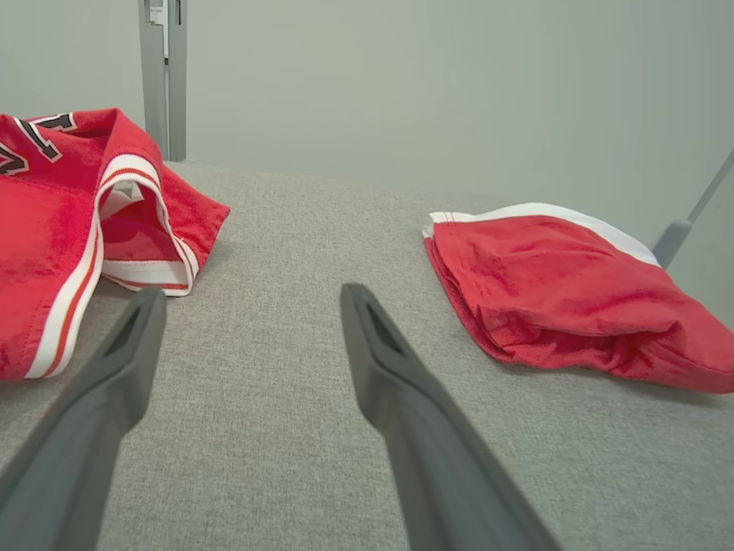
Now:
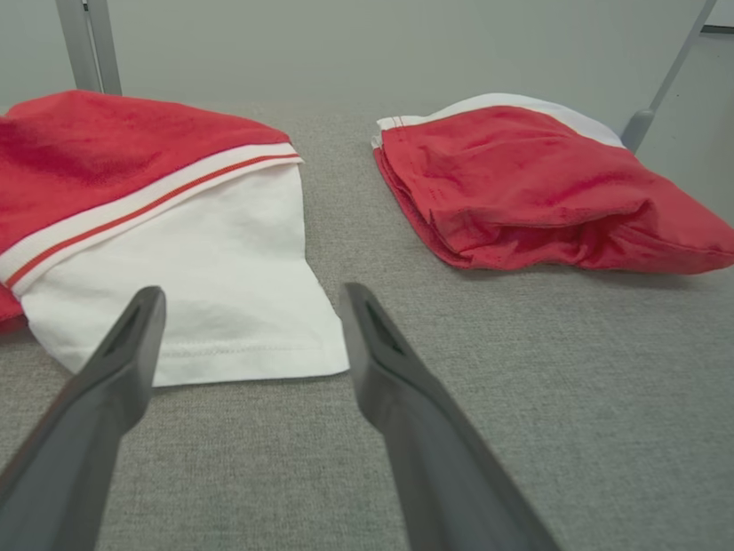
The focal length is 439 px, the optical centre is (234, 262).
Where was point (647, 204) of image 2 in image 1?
[676, 326]
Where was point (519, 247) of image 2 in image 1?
[557, 349]
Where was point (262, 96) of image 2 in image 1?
[313, 166]
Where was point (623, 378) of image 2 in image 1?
[645, 482]
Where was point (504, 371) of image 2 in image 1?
[537, 462]
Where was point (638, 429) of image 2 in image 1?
[656, 531]
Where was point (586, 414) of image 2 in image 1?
[609, 511]
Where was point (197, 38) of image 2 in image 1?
[261, 108]
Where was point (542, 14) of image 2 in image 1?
[587, 122]
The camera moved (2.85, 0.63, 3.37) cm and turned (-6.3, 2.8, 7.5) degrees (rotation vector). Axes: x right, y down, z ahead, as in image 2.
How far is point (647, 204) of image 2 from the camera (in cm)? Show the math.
In image 1: (676, 326)
Lens distortion: too large to triangulate
Depth ≈ 20.9 cm
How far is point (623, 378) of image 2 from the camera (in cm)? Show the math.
In image 1: (645, 482)
Lens distortion: too large to triangulate
Depth ≈ 19.0 cm
